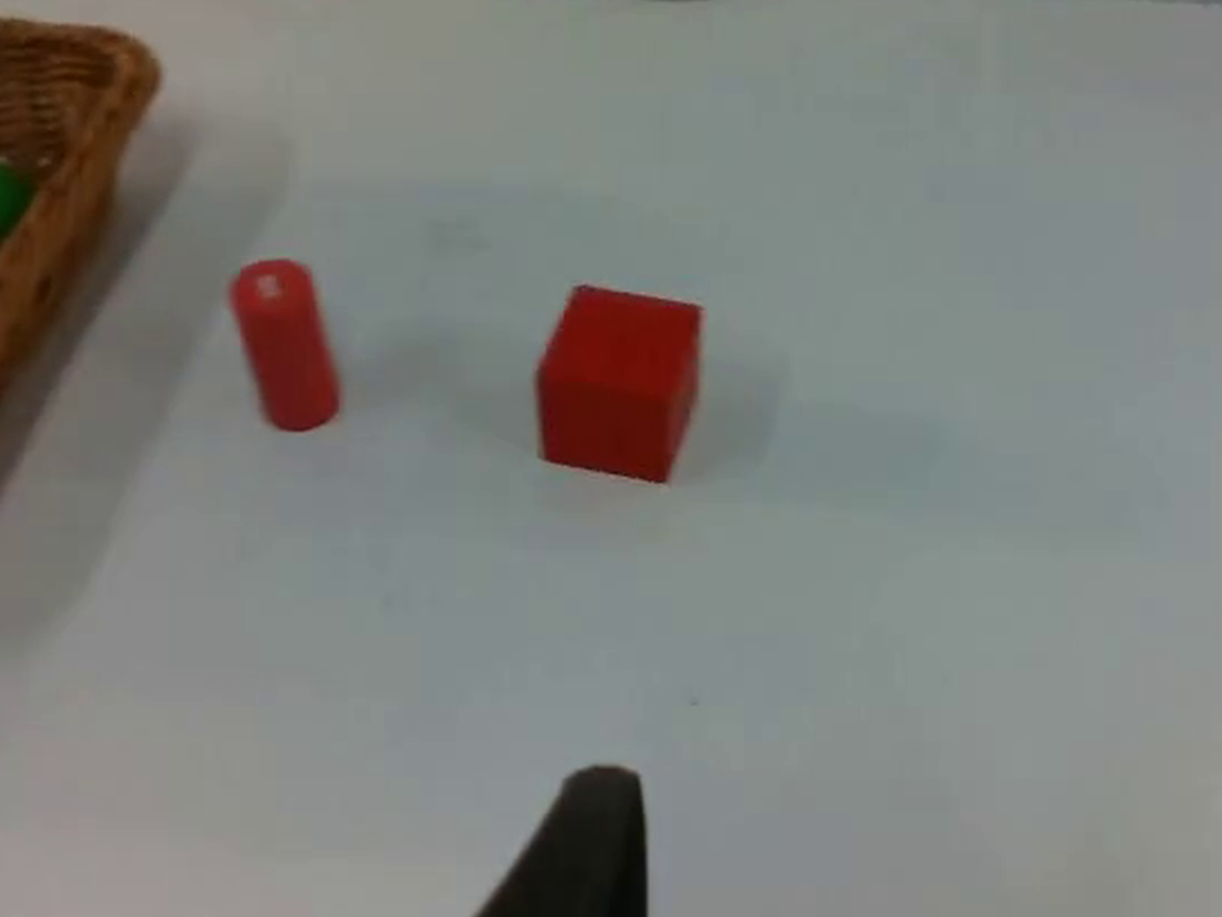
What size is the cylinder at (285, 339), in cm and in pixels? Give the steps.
Physical span: about 6.5 cm
Endpoints: (262, 261), (312, 427)
Span in pixels = sqrt((312 - 262)^2 + (427 - 261)^2) = 173 px
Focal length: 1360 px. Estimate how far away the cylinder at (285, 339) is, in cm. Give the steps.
Depth = focal length * physical span / span in pixels = 1360 * 6.5 / 173 = 51.1 cm
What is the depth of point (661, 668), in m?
0.451
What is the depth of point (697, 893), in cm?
40.1
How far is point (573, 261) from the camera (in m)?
0.585
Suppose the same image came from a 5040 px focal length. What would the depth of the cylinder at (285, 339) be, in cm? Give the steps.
Depth = focal length * physical span / span in pixels = 5040 * 6.5 / 173 = 189.4 cm
